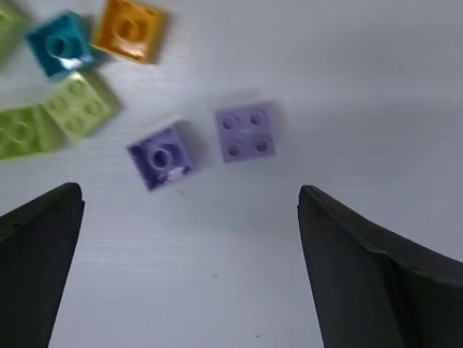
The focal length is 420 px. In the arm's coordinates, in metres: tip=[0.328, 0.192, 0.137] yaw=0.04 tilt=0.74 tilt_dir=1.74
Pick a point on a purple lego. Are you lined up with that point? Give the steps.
Purple lego: at (243, 127)
Where the gripper would land, going straight down: (219, 145)
Offset right in the picture ≈ 0.017 m
Offset up in the picture ≈ 0.013 m
Picture right, in the arm's axes = (cos(yaw), sin(yaw)) = (cos(0.04), sin(0.04)) = (0.999, 0.040)
Picture up, in the arm's axes = (-sin(yaw), cos(yaw)) = (-0.040, 0.999)
Move = offset right × picture right + offset up × picture up = 0.017 × (0.999, 0.040) + 0.013 × (-0.040, 0.999) = (0.016, 0.014) m
Target = tip + move = (0.328, 0.192) + (0.016, 0.014) = (0.344, 0.206) m
Length of the move = √(0.016² + 0.014²) = 0.021 m
Lined up (within 0.02 m)? 0.021 ≥ 0.02, so no
